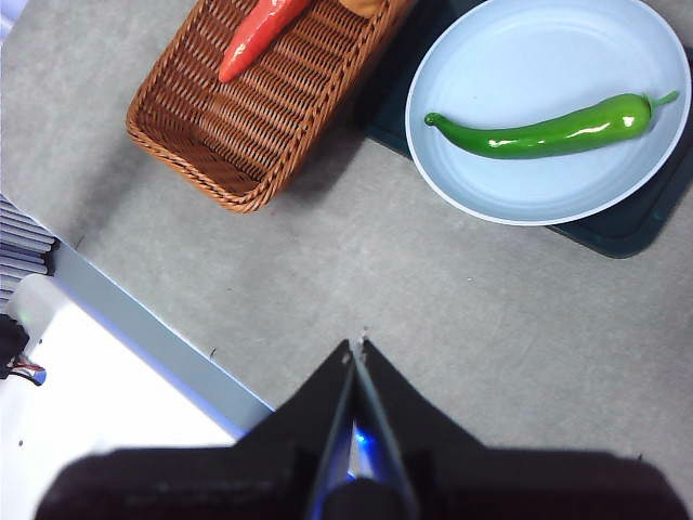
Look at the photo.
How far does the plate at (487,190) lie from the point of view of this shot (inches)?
Looks like 15.2 inches.
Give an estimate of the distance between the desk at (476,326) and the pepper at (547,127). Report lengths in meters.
roughly 0.154 meters
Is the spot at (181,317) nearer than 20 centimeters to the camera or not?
No
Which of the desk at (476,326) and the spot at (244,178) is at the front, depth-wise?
The desk at (476,326), by the look of it.
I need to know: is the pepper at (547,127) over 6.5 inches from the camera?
Yes
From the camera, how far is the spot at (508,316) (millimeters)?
About 366 millimeters.
